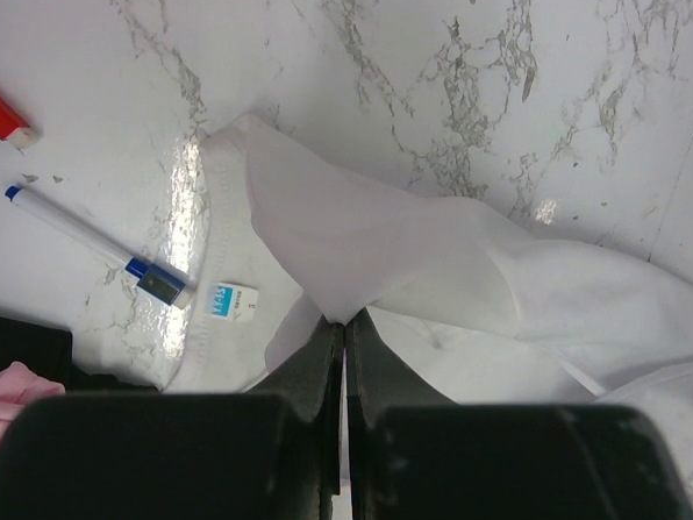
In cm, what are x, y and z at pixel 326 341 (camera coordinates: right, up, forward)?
(-0.5, -1.9, 10.8)

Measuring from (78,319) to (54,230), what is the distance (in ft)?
0.182

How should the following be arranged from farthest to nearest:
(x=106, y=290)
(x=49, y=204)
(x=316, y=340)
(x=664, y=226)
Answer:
(x=664, y=226) > (x=106, y=290) > (x=49, y=204) > (x=316, y=340)

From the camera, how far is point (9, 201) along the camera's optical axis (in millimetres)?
249

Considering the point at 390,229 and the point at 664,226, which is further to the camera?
the point at 664,226

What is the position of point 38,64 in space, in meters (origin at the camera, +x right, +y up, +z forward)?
(-0.158, 0.100, 0.232)

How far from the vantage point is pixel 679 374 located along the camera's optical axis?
14.12 inches

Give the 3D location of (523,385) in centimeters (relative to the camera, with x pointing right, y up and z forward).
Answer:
(13.4, -9.5, 34.3)

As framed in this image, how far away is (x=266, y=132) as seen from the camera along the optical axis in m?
0.253

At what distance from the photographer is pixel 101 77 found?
0.239 meters

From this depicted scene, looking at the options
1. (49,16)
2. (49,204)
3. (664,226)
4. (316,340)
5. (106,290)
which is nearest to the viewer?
(316,340)

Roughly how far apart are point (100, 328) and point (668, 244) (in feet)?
1.303

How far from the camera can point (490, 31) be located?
0.871 ft

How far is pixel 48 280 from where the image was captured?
266 mm

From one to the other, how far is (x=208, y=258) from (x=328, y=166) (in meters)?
0.092

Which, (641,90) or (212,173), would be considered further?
(641,90)

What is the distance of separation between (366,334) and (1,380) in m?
0.232

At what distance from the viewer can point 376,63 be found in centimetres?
26.0

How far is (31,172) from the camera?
0.810ft

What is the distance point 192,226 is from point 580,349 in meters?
0.284

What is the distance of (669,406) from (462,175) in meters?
0.270

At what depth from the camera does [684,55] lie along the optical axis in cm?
29.0
